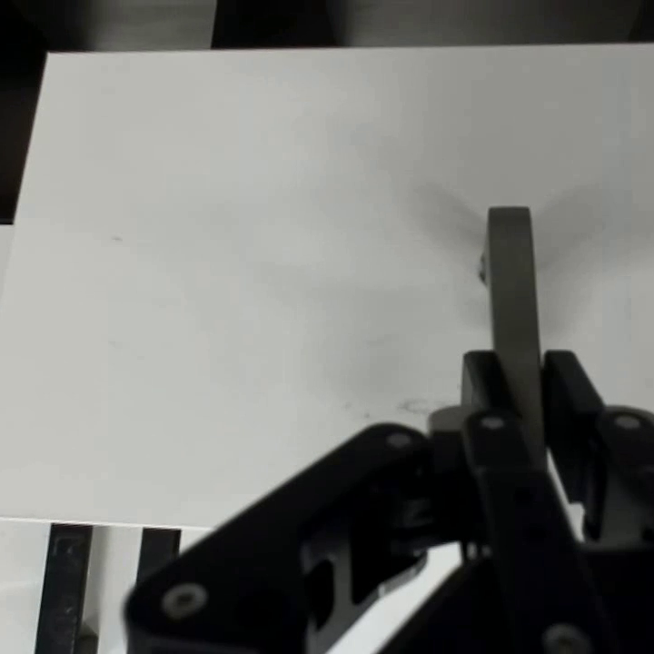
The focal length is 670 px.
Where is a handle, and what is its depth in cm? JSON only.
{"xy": [511, 281], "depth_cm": 17.1}
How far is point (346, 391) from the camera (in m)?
0.202
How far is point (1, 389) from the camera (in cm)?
20.7
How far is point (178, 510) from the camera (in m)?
0.195
